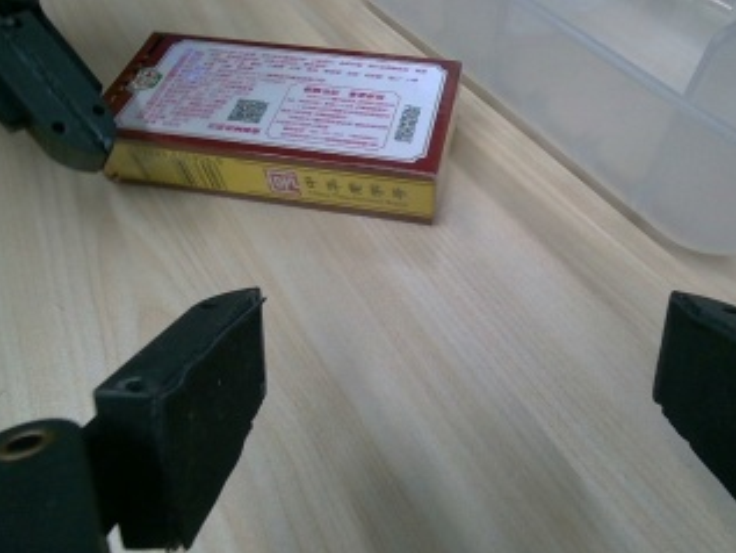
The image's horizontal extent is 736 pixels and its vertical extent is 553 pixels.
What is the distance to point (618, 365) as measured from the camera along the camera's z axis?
0.442 ft

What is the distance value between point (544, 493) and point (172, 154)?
147 mm

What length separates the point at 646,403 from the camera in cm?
12.8

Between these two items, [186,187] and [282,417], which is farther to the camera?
[186,187]

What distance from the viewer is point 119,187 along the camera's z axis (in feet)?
0.618

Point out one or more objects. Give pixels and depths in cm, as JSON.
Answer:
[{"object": "box", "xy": [291, 126], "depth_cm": 16.3}]

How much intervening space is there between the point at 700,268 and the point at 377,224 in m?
0.103

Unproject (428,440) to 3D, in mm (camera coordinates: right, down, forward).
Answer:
(16, 42, 129)

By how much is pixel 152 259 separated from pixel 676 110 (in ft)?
0.520

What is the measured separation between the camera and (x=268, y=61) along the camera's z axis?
0.184 metres

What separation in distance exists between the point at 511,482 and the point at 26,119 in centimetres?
16.3

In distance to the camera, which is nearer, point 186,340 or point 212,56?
point 186,340

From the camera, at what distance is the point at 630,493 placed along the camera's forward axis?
11.7 centimetres

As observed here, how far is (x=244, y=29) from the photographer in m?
0.240

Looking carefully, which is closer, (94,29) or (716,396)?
(716,396)

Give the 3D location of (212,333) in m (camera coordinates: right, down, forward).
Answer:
(-0.023, 0.008, 0.077)

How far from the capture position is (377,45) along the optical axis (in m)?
0.225

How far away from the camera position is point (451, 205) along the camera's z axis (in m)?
0.170
